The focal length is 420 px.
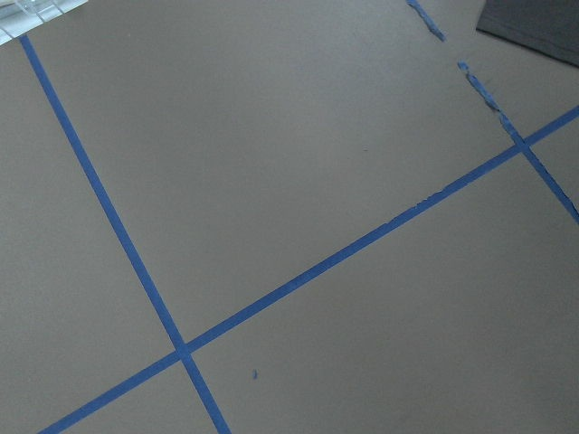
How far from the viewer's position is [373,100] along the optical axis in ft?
1.498

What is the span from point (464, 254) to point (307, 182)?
17.4 centimetres

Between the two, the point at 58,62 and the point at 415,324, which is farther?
the point at 58,62

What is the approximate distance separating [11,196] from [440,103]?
0.466 meters

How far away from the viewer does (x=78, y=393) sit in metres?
0.398

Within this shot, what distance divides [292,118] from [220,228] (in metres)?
0.141

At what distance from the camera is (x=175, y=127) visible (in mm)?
454

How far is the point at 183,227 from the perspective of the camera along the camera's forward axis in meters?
0.430

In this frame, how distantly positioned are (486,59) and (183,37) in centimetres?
33.9

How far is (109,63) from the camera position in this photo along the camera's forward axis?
1.546 feet

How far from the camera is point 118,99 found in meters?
0.462

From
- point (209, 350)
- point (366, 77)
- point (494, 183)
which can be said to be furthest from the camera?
point (366, 77)

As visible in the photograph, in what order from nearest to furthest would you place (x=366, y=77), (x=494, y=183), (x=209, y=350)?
1. (x=209, y=350)
2. (x=494, y=183)
3. (x=366, y=77)

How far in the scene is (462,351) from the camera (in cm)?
40.0

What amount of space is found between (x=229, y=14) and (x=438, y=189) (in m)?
0.305

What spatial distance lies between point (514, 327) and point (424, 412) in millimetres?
119

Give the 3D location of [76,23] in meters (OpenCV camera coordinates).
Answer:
(-0.246, -0.225, 0.482)

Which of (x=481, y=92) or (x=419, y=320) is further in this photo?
(x=481, y=92)

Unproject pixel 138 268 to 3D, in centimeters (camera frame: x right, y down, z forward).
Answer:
(-15.1, 5.0, 42.2)

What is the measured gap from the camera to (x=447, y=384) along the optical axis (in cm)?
39.4

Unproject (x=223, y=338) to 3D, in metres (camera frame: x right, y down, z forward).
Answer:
(-0.064, 0.115, 0.406)

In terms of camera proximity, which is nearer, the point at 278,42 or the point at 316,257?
the point at 316,257

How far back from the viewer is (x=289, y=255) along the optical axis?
42.2cm
